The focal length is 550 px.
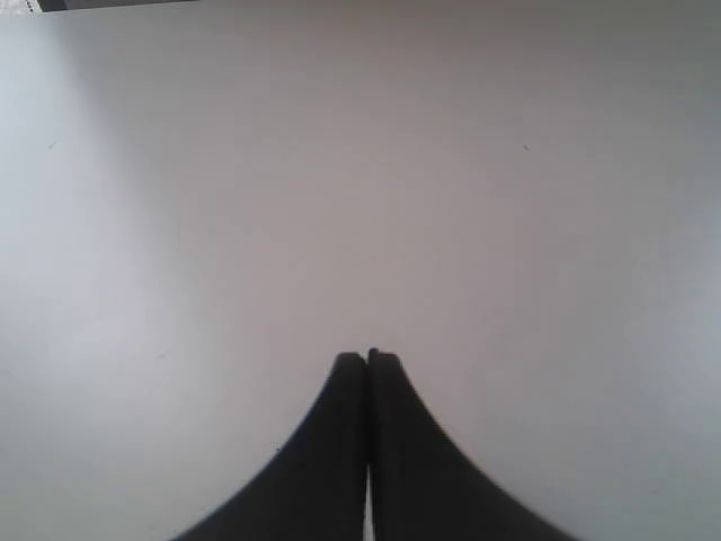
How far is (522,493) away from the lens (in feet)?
0.743

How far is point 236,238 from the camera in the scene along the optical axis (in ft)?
1.153

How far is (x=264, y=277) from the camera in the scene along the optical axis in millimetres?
324

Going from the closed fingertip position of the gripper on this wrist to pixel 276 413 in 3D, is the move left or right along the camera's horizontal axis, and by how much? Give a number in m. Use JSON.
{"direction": "left", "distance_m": 0.040}

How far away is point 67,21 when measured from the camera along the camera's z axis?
645 mm

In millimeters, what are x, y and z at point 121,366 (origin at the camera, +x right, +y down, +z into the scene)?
(-120, 61, 283)

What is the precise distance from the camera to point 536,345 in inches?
11.01

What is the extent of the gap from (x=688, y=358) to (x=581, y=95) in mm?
264

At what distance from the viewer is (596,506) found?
221mm

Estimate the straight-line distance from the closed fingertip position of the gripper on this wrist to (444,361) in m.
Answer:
0.162

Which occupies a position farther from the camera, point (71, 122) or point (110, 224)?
point (71, 122)

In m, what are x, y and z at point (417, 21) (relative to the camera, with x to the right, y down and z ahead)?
(0.063, -0.240, 0.599)

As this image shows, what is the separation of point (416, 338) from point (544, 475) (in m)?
0.086

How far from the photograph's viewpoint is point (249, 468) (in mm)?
239

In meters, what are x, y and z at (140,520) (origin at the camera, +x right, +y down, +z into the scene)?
(-0.088, 0.110, 0.225)

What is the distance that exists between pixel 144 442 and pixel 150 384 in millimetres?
31

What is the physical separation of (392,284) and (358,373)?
213 millimetres

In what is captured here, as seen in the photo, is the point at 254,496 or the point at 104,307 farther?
the point at 104,307

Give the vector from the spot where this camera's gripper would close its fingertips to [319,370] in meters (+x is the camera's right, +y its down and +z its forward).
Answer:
(-0.021, 0.030, 0.154)

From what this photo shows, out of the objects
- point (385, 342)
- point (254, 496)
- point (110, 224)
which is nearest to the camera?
point (254, 496)

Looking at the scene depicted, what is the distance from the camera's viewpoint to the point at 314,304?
12.06 inches

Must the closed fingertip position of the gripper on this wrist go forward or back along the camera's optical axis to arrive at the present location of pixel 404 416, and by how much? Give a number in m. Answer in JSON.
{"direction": "back", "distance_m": 0.032}

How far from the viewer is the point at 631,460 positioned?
234 mm

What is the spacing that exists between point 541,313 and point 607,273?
2.05 inches

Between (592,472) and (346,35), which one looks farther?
(346,35)

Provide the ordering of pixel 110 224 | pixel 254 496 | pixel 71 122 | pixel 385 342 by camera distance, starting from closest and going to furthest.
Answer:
pixel 254 496
pixel 385 342
pixel 110 224
pixel 71 122

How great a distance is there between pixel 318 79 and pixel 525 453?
1.250 ft
